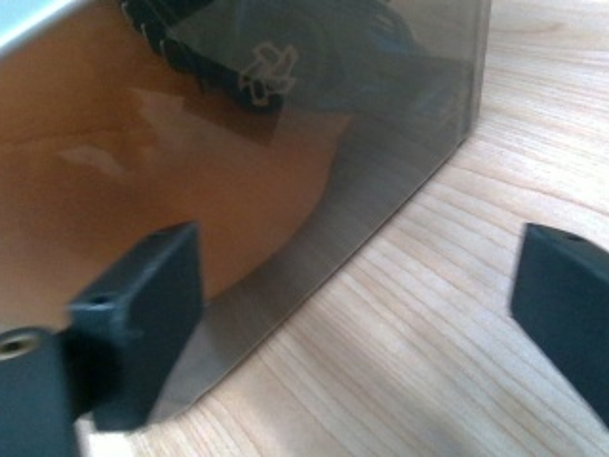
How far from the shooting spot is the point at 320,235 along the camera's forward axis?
5.73 inches

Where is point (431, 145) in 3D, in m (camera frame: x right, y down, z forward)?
(0.050, -0.033, 0.162)

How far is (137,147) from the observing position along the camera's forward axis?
0.093 m

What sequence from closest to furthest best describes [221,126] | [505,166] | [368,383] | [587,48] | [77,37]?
[77,37] → [221,126] → [368,383] → [505,166] → [587,48]

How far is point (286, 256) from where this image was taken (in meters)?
0.140

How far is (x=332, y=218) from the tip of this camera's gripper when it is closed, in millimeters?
35

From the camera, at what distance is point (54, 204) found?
8.9 centimetres

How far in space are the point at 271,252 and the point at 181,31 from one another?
0.231 ft

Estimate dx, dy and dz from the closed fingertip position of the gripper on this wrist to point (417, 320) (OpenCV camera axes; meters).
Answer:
(0.027, 0.025, 0.028)

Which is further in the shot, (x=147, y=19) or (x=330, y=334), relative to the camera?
(x=330, y=334)

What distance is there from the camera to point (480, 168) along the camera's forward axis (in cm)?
16.9

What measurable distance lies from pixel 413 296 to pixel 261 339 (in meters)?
0.058

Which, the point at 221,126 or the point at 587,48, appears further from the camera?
the point at 587,48

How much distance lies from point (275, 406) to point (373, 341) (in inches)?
1.58

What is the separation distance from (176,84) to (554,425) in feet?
0.426

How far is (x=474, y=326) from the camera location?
5.21 inches

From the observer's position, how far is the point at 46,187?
0.283 ft

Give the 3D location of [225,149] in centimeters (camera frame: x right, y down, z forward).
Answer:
(-2.0, -2.0, 10.6)

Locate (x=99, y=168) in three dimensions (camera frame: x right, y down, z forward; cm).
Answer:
(-4.4, -1.3, 9.1)

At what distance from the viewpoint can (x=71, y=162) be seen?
87 mm

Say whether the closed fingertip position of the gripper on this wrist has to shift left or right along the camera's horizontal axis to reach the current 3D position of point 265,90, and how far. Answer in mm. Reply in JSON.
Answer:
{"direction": "left", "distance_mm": 22}

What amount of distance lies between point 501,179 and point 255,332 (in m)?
0.112

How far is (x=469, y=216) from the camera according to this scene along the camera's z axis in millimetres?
157

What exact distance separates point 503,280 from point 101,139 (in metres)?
0.126

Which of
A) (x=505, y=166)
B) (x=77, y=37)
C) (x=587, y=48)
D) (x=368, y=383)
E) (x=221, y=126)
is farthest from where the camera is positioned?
(x=587, y=48)

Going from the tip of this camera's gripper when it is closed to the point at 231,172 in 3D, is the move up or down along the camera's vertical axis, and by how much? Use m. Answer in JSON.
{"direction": "up", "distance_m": 0.021}
